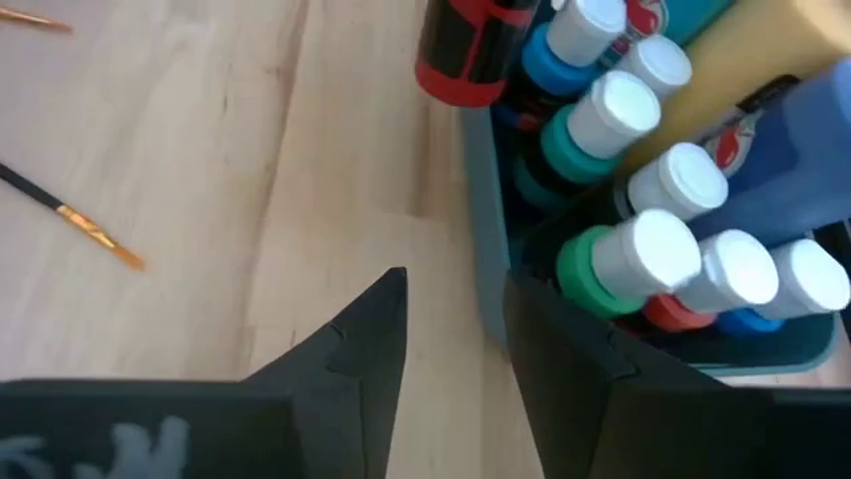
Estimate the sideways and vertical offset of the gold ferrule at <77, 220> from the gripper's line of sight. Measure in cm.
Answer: left: 15.7 centimeters and up: 0.0 centimeters
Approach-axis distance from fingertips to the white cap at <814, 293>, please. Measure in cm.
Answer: around 3.8 centimeters
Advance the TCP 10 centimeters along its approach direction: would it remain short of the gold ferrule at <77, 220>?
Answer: no
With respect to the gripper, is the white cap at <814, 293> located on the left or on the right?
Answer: right
